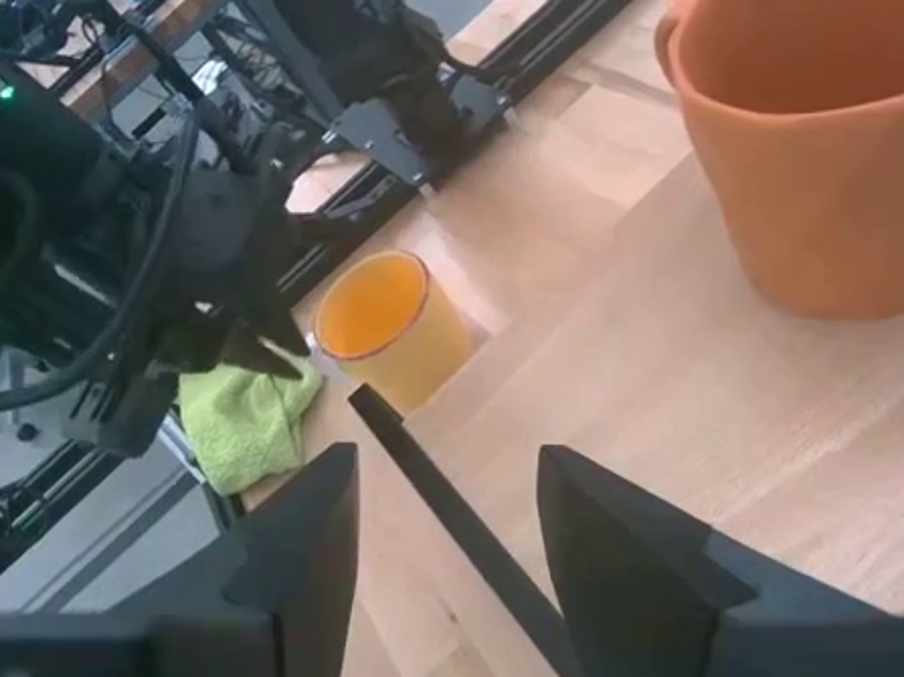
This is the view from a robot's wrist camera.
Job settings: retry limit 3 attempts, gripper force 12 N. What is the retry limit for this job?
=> The retry limit is 3 attempts.
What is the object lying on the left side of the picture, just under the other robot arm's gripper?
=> It is a crumpled light green cloth.
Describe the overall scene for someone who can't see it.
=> A gripper's dark jaws reach in from the bottom of the view over a pale work surface, with an orange container at the upper right and a smaller yellow cup near the middle. Another black robot arm comes in from the left, above a green cloth. Dark metal rails and cables fill the background at the upper left.
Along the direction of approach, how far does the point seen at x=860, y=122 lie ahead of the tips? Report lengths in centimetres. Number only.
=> 6.5
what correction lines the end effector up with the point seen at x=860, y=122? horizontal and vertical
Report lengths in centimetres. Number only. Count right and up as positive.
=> +9.5, +5.5
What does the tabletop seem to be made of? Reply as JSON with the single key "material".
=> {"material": "wood"}
